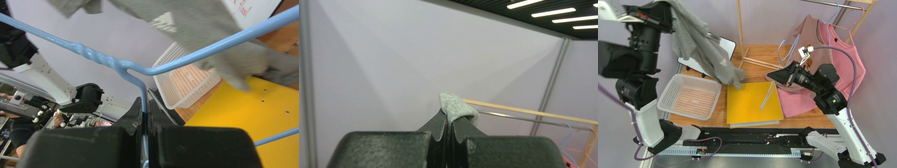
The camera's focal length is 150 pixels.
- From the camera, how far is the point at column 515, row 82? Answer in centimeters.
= 88.1
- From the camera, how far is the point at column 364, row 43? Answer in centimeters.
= 58.1
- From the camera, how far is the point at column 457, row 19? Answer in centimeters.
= 67.2
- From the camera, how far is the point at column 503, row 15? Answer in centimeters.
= 79.7
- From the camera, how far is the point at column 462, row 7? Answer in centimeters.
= 69.4
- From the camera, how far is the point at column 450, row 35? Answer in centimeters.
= 68.4
